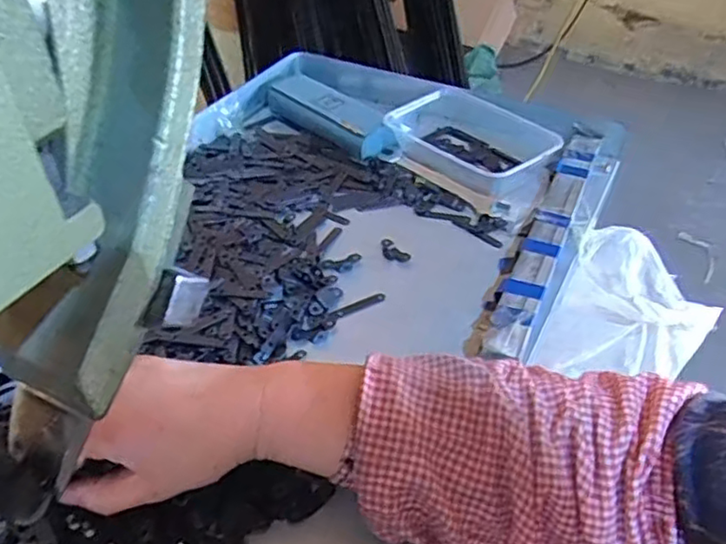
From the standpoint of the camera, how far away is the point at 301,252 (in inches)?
21.83

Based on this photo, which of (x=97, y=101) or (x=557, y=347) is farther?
(x=557, y=347)

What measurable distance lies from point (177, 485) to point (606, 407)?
0.237 m

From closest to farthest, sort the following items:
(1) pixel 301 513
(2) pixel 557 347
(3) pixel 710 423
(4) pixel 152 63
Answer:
(4) pixel 152 63, (3) pixel 710 423, (1) pixel 301 513, (2) pixel 557 347

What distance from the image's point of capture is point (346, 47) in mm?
1664

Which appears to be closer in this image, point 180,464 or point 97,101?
point 97,101

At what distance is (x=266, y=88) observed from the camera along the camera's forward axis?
0.747 meters

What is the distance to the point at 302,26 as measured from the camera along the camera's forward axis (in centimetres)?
164.8

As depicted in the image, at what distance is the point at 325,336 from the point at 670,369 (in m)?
1.067

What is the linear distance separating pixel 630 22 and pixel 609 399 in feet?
8.735

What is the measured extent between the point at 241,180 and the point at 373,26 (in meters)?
1.076

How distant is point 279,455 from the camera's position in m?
0.353

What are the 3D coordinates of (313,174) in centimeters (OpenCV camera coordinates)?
(-4.9, -9.6, 65.6)

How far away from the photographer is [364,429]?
0.338 metres

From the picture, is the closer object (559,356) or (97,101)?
(97,101)

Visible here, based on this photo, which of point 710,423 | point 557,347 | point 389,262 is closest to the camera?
point 710,423

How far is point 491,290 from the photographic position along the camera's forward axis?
53.3 centimetres

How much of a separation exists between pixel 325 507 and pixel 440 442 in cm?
9.3

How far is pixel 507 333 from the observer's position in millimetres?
465

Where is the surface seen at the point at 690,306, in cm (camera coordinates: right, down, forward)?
(61.7, 6.7, 121.5)

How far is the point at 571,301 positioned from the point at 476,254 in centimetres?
63.9

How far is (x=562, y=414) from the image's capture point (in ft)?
1.127

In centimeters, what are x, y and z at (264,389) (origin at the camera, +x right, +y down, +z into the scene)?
(-5.5, 6.6, 35.6)
